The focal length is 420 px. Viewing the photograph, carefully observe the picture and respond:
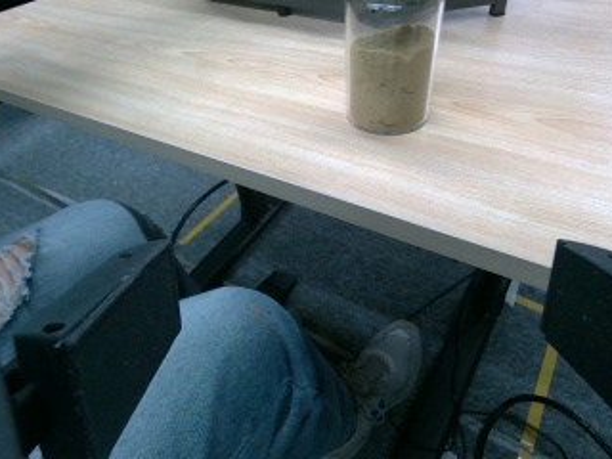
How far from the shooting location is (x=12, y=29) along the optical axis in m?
0.47

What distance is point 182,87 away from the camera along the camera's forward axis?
0.33 meters

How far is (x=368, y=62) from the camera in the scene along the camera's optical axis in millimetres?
225

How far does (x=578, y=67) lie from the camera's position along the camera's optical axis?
0.29m

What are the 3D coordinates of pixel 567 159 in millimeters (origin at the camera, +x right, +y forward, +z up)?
(143, 221, 38)

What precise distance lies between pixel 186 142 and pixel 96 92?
4.78 inches

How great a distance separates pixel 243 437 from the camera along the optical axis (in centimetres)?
23.0

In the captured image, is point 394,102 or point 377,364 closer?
point 394,102

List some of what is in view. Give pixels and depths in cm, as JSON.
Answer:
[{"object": "brown jar", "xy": [393, 77], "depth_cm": 22.6}]

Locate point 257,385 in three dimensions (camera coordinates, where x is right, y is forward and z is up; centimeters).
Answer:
(-2.7, 23.8, -8.9)

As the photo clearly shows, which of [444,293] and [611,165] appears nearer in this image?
[611,165]

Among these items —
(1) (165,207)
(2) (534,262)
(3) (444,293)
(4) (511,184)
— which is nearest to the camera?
(2) (534,262)

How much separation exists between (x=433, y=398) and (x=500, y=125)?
18.97 inches

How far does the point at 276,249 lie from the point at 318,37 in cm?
53.3

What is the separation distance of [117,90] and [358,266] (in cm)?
56.9

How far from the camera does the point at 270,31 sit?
398 millimetres

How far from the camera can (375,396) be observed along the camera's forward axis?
0.55 m

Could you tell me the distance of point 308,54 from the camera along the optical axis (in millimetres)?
351
